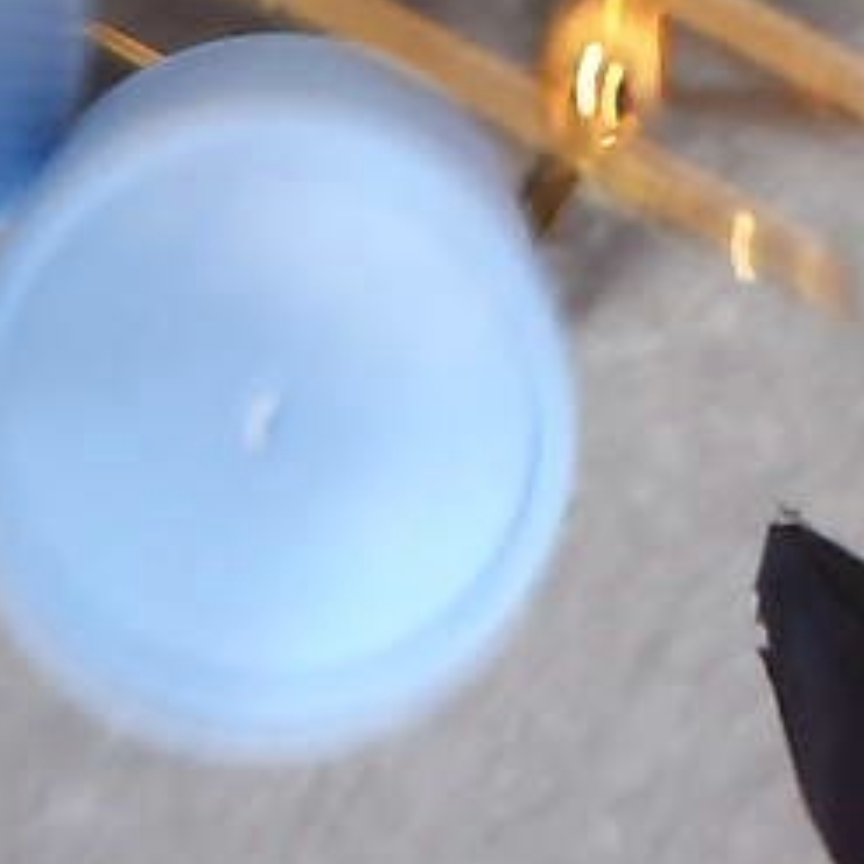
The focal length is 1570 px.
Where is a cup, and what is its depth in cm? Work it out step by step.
Position in the image: (271, 428)
Edges: (265, 36), (265, 757)
Size in pixels = 757 - 36 = 721 px
Physical size ≈ 6.6 cm
Distance = focal length * physical size / size in pixels = 1570 * 6.6 / 721 = 14.4 cm
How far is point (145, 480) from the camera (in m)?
0.141
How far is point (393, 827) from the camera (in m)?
0.293
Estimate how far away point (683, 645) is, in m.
0.283
